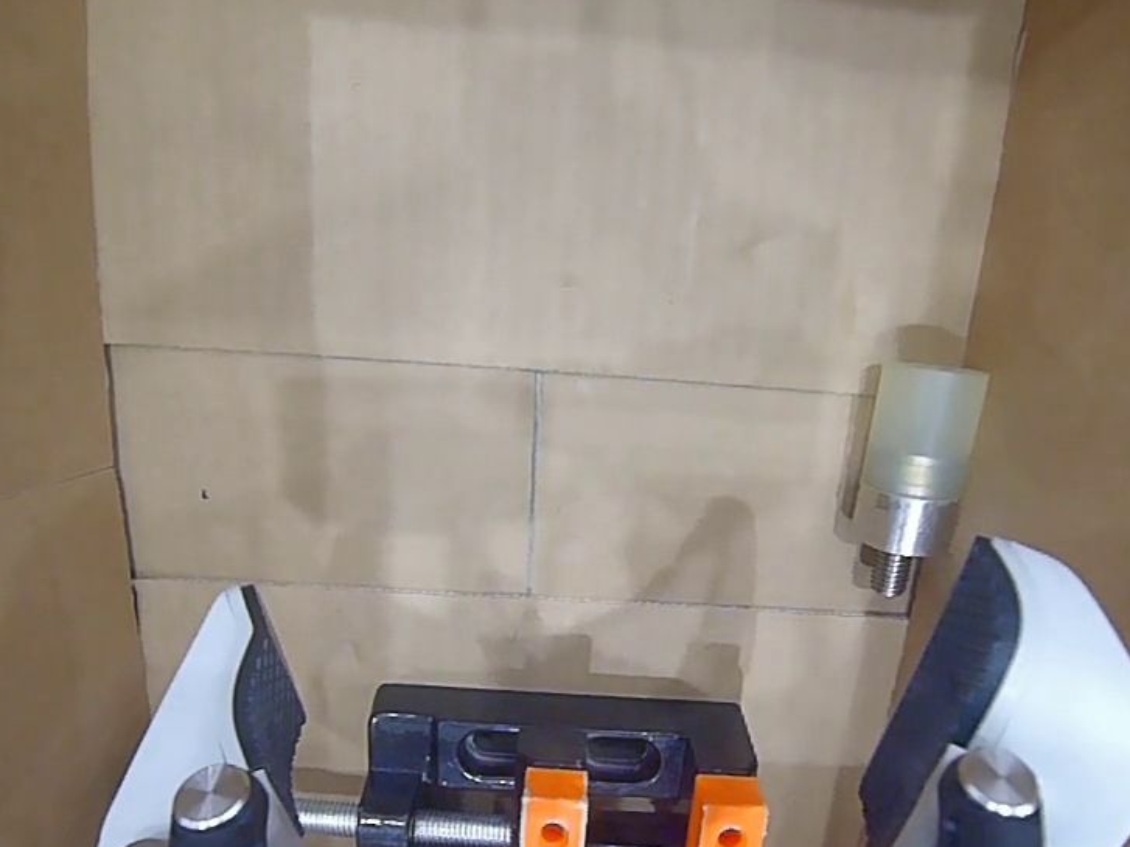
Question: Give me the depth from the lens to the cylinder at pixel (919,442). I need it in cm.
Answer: I'd estimate 18.3 cm.

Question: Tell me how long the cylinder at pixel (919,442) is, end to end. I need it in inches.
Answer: I'd put the cylinder at pixel (919,442) at 2.4 in.

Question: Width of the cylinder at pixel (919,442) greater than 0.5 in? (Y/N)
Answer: Y

